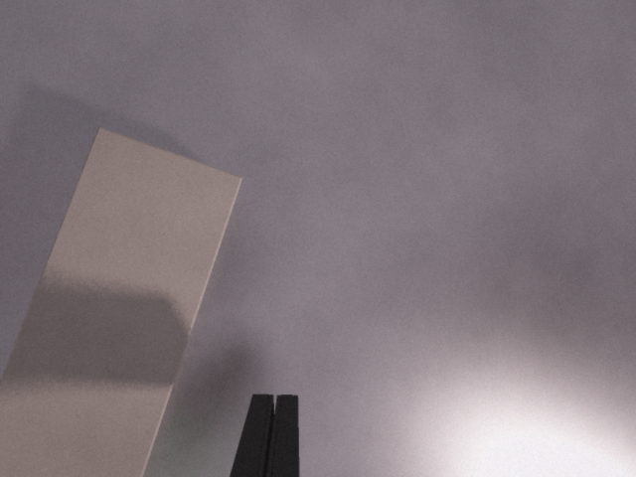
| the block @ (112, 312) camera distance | 11.8 centimetres |
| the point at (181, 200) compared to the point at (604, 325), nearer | The point at (181, 200) |
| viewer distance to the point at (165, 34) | 14.8 centimetres |
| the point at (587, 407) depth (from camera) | 18.1 centimetres |
